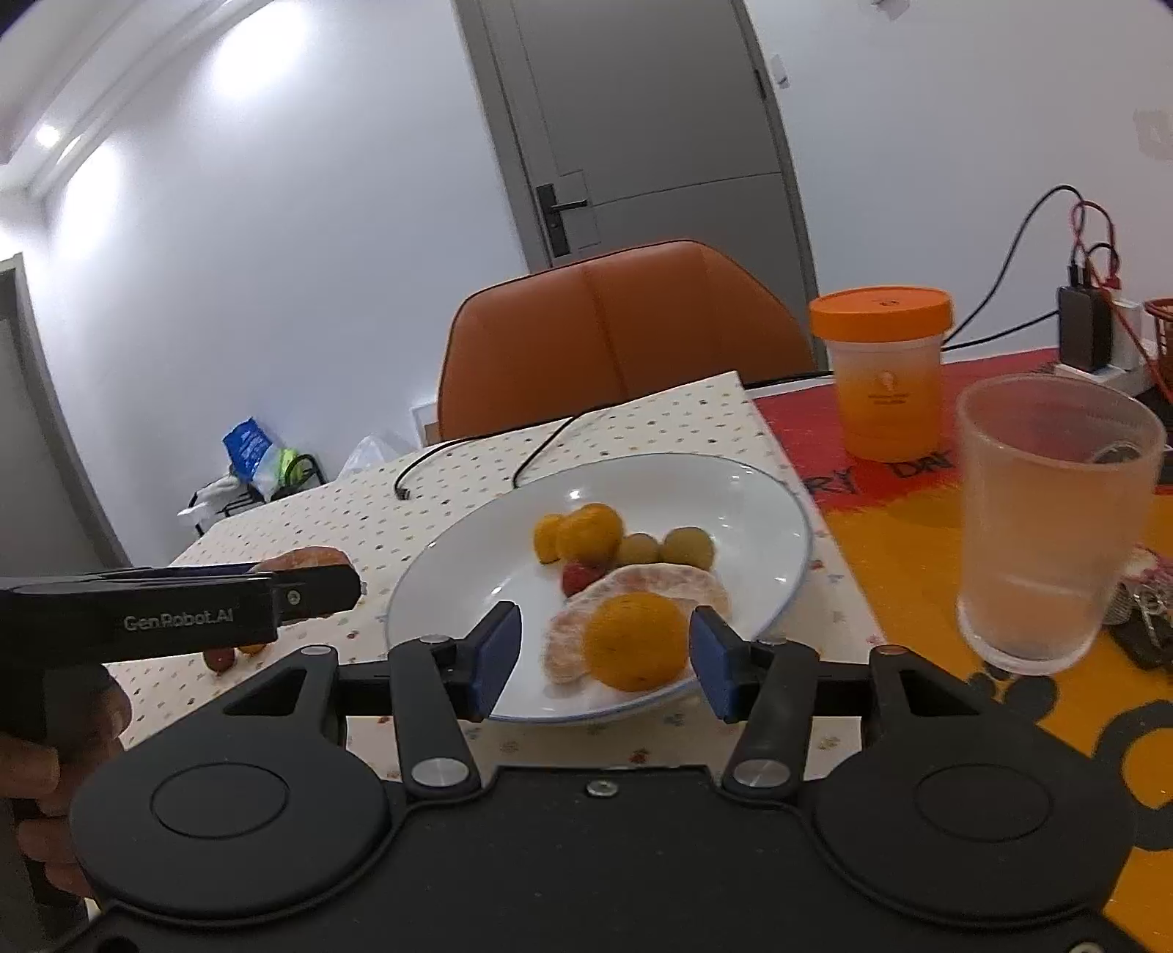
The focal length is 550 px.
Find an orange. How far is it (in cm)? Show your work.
Location: (592, 531)
Edges: (558, 526), (620, 539)
Size in the image = sqrt((620 - 558)**2 + (539 - 526)**2) = 63 px
Real size ~ 3.4 cm
Distance from the camera = focal length * real size / size in the image = 550 * 3.4 / 63 = 29.7 cm
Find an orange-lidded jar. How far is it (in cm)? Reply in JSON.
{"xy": [881, 336], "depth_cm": 29.1}
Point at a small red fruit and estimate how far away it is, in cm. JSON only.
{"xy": [576, 574], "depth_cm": 26.6}
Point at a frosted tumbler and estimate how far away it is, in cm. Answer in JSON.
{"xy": [1056, 564], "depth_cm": 13.3}
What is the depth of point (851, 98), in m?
0.904
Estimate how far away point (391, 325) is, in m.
1.685
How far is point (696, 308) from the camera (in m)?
0.680
